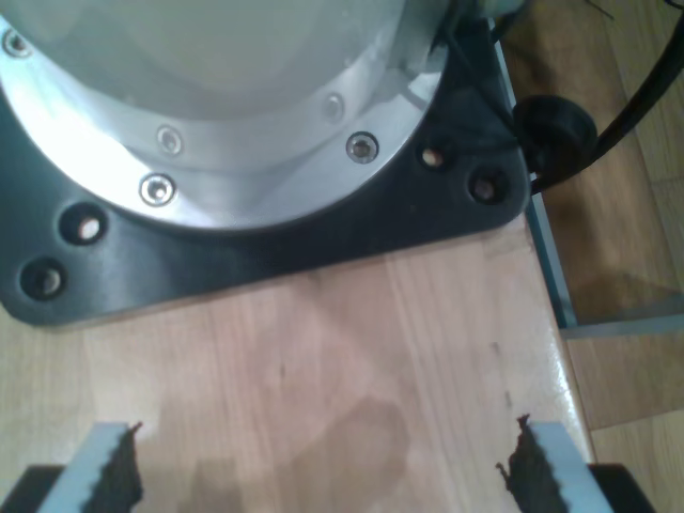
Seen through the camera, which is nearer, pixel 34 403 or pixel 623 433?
pixel 34 403

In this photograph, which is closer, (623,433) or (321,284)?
(321,284)

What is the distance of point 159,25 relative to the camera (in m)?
0.077

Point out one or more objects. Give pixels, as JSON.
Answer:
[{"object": "thick black cable", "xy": [636, 106]}]

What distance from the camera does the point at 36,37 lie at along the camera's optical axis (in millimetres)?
84

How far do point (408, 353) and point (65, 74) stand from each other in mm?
118

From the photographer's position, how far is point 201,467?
0.574 ft

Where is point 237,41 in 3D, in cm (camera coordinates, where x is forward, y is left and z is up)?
(8.4, 1.3, 2.8)

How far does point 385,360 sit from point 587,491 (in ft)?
0.273

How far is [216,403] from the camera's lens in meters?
0.177

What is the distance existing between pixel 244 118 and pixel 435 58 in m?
0.061

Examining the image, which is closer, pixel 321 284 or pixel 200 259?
pixel 200 259

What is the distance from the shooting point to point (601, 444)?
950 mm

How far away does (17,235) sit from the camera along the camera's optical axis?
0.571ft

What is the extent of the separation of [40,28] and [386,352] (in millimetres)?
125

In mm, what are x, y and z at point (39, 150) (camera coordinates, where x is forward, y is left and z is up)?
(167, 77, 28)

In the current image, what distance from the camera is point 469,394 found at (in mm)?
182

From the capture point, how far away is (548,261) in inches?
31.25
